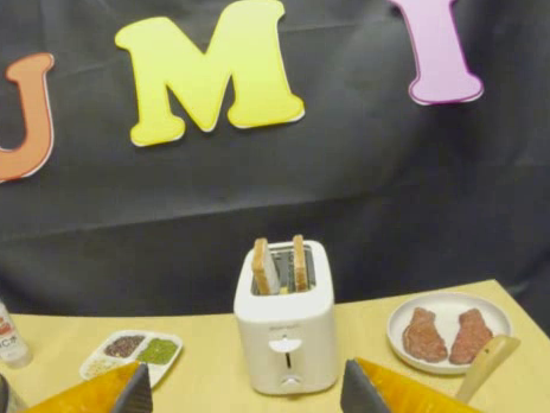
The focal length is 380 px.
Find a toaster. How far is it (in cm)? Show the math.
Location: (285, 322)
Edges: (237, 322), (334, 314)
Span in pixels = √((334 - 237)² + (322 - 314)²) = 97 px
True span ≈ 11.8 cm
Depth = focal length × true span / span in pixels = 380 × 11.8 / 97 = 46.2 cm
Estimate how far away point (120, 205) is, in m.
0.785
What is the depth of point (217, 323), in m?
0.687
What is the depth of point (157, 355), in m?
0.592
